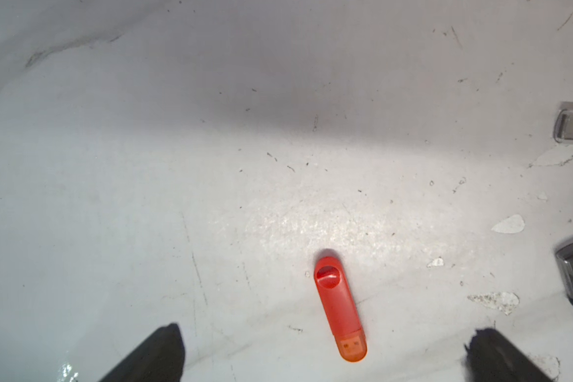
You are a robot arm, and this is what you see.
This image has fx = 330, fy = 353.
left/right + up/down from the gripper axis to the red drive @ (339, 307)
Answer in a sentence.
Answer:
The in-plane displacement from the gripper axis to the red drive @ (339, 307) amounts to 0.004 meters right and 0.069 meters down.
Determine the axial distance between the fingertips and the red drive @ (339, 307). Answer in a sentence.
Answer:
Measured along the approach axis, the fingertips are short of the red drive @ (339, 307) by 0.072 meters.
